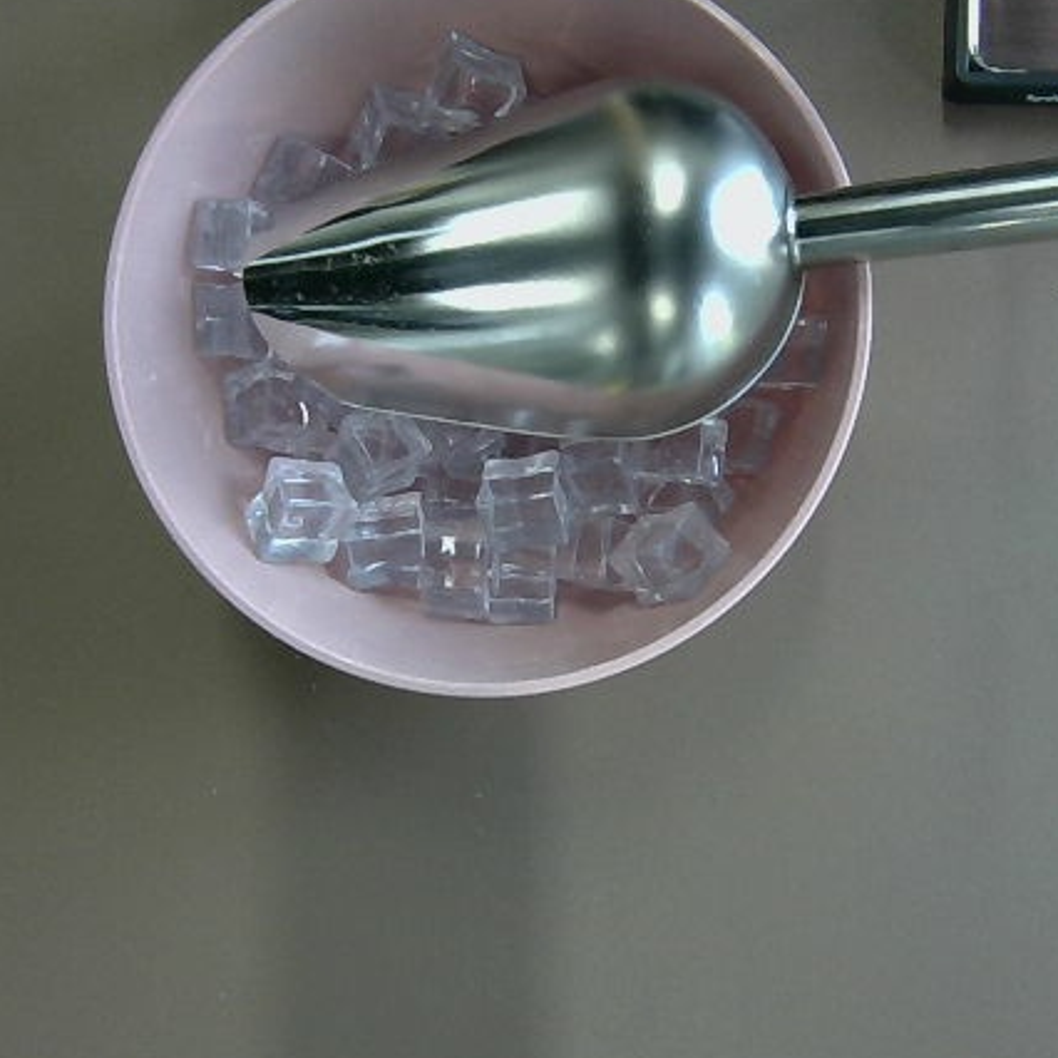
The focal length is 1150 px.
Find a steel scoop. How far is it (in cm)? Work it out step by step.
Pixel: (582, 269)
Endpoints: (674, 85), (778, 345)
Size in the image = √((778 - 674)² + (345 - 85)²) = 280 px
Physical size ≈ 7.0 cm
Depth = focal length · physical size / size in the image = 1150 · 7.0 / 280 = 28.8 cm
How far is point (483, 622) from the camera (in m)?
0.347
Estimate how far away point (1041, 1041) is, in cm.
38.1
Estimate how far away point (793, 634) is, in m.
0.389
